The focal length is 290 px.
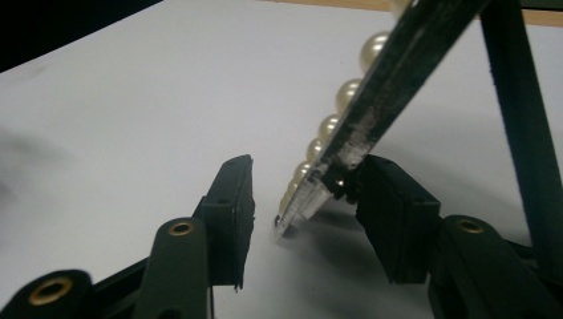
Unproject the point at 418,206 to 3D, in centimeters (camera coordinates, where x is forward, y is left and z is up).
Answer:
(7.0, -3.3, -1.1)

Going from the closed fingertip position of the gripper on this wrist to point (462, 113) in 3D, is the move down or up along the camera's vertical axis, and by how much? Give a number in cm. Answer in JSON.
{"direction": "up", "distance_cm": 3.8}

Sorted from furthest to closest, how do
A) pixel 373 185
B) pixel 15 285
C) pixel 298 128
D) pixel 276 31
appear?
1. pixel 276 31
2. pixel 298 128
3. pixel 15 285
4. pixel 373 185

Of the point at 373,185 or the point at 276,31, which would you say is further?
the point at 276,31

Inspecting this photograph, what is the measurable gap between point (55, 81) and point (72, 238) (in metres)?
0.223

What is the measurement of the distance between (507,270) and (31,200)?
0.247m

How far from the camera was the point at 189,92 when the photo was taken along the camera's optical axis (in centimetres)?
26.1

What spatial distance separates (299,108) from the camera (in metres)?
0.226

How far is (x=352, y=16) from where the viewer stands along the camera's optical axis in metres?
0.337

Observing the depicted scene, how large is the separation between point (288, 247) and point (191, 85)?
18.7cm

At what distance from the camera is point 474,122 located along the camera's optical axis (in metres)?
0.193

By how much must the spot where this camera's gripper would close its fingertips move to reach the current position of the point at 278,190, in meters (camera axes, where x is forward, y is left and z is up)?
(0.059, 0.010, -0.012)

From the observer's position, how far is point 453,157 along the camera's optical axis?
175 mm

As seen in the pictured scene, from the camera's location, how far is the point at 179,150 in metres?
0.207

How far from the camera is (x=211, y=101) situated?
24.6 centimetres

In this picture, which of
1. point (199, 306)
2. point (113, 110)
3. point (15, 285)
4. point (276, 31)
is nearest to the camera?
point (199, 306)

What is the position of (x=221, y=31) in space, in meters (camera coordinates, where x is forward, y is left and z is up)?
(0.352, 0.073, 0.156)

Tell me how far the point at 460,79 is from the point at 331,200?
0.157 metres

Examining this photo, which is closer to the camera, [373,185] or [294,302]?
[373,185]

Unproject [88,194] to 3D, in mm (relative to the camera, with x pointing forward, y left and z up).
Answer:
(186, 125, -23)

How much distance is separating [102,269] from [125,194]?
0.161ft

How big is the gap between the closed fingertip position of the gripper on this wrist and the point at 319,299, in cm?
5.8

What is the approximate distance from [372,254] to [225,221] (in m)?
0.094

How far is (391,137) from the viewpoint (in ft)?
0.631

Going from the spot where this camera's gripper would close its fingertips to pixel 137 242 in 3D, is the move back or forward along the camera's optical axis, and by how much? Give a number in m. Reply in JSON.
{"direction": "forward", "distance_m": 0.045}

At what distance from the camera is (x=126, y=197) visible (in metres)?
0.181

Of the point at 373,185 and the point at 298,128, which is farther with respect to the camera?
the point at 298,128
